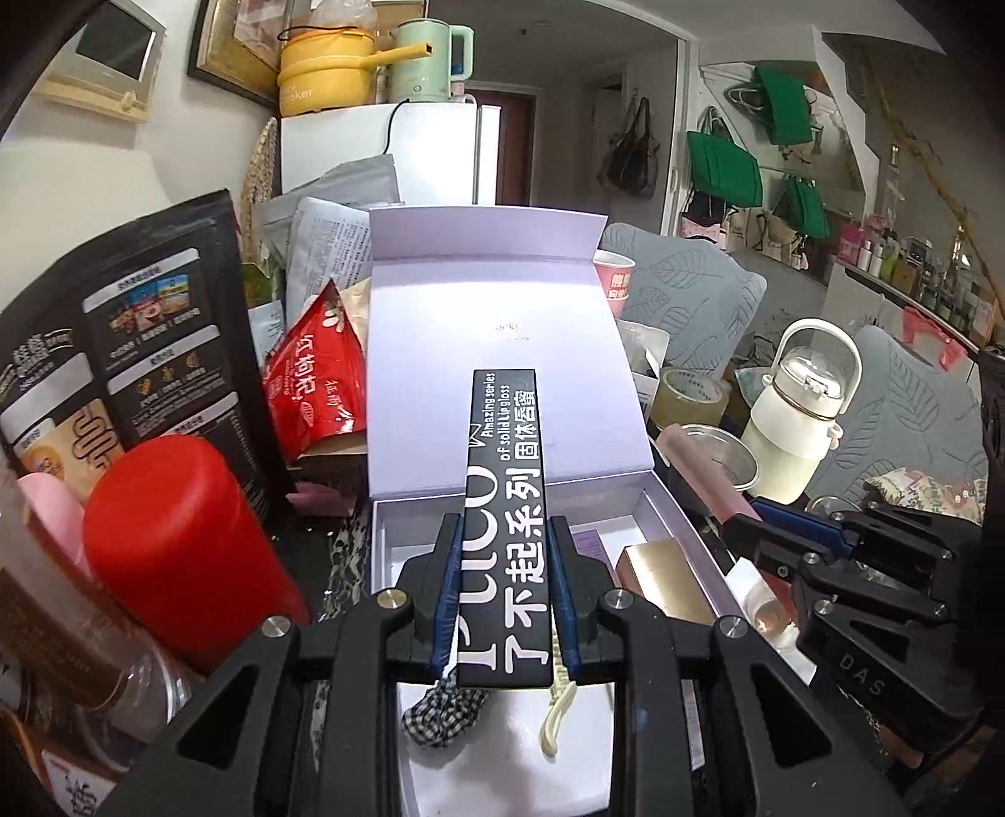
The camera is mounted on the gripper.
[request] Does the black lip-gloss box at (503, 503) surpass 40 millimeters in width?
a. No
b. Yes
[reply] a
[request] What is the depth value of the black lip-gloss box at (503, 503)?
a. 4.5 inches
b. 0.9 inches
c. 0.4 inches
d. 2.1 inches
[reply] a
